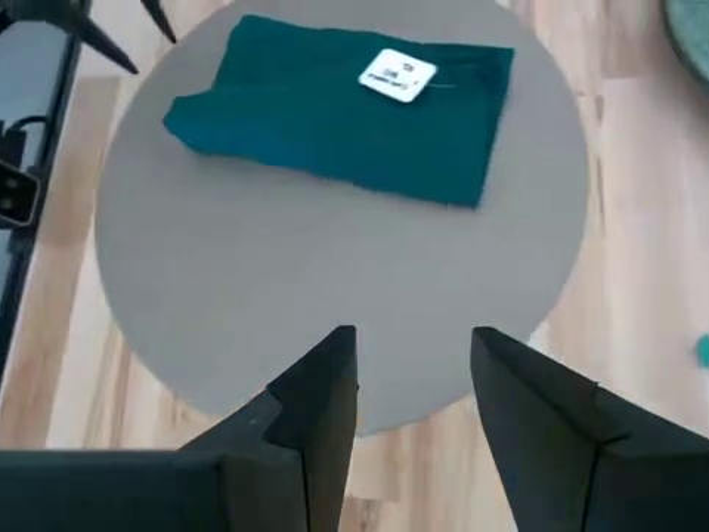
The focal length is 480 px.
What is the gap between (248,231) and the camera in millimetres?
364

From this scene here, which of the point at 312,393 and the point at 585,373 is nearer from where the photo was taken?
the point at 312,393

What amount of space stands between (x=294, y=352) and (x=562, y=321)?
177 mm

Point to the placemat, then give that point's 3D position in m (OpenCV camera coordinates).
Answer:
(346, 281), at (-0.005, 0.011, 0.336)

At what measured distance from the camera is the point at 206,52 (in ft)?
1.371

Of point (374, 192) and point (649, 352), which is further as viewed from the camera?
point (374, 192)

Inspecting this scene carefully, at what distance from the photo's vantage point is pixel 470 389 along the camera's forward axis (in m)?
0.300

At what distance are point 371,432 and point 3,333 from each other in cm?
30.8

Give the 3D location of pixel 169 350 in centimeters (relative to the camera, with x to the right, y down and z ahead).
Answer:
(-13.5, 6.2, 35.3)

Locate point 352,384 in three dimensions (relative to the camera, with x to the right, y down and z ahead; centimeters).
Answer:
(0.0, 2.2, 9.0)

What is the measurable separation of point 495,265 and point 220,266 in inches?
7.82

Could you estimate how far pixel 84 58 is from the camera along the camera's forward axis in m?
0.450

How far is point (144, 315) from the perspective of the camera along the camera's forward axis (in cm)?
36.5

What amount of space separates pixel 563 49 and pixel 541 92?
0.127 feet

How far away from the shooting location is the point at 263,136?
35.8cm

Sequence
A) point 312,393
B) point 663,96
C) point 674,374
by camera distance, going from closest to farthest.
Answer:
point 312,393, point 674,374, point 663,96

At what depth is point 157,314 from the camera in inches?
14.29

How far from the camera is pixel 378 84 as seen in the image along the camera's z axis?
349 millimetres
